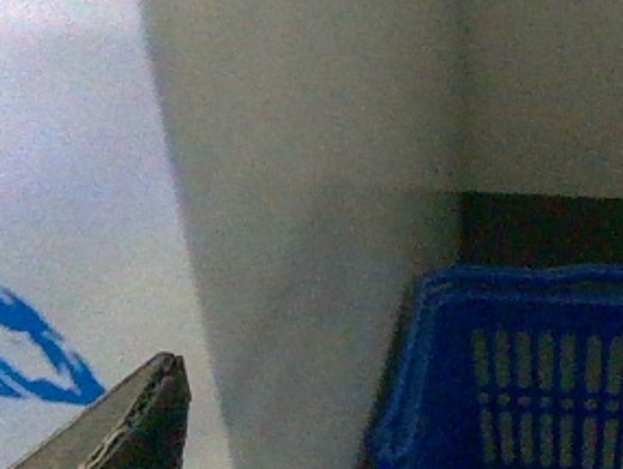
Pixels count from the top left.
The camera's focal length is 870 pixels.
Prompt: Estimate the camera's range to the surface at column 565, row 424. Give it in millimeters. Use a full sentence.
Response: Relative to the camera, the surface at column 565, row 424 sits at a depth of 636 millimeters.

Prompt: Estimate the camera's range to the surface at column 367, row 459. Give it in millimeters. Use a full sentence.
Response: Relative to the camera, the surface at column 367, row 459 sits at a depth of 485 millimeters.

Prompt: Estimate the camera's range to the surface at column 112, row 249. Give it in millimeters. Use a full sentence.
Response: Relative to the camera, the surface at column 112, row 249 sits at a depth of 248 millimeters.

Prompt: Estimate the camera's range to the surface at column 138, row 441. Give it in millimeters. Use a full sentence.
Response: Relative to the camera, the surface at column 138, row 441 sits at a depth of 91 millimeters.

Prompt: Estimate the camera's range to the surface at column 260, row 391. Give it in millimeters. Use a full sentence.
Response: Relative to the camera, the surface at column 260, row 391 sits at a depth of 308 millimeters.

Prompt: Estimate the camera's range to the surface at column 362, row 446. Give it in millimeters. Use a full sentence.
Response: Relative to the camera, the surface at column 362, row 446 sits at a depth of 473 millimeters.

